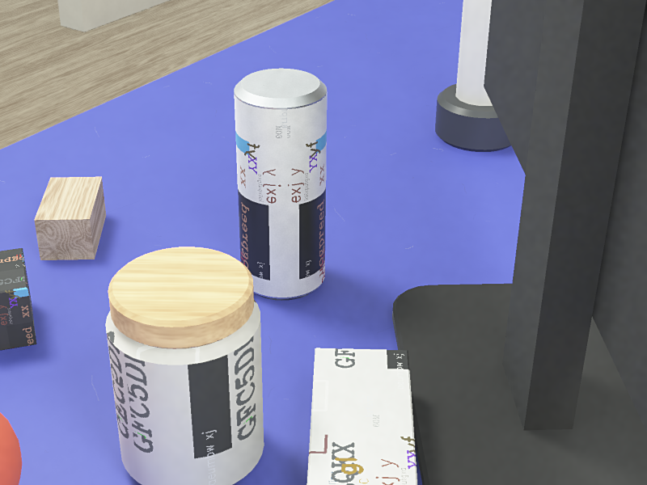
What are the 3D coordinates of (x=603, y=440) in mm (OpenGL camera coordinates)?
(140, -99, -516)

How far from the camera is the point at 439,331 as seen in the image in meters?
0.595

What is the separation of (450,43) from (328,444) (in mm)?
650

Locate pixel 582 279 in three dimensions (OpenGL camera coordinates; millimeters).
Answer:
(119, -17, -477)

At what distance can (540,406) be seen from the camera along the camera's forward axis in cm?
51.5

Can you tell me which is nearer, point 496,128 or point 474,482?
point 474,482

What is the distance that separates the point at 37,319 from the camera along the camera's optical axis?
61.9cm

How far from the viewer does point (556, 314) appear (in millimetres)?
486

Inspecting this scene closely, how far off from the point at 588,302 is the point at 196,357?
184 mm

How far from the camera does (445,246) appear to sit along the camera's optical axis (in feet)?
2.286

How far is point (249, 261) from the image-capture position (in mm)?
630

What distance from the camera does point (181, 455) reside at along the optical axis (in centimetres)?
47.3

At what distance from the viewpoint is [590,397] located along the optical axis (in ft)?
1.788

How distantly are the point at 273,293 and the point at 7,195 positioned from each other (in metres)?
0.243

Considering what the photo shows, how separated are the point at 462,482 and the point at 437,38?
2.126 feet

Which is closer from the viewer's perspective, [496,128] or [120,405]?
[120,405]

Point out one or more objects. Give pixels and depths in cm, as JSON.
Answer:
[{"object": "block", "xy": [70, 218], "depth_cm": 66.3}, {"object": "can", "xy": [281, 180], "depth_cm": 59.2}, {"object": "jar", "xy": [186, 367], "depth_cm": 44.8}]

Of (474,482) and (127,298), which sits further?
(474,482)
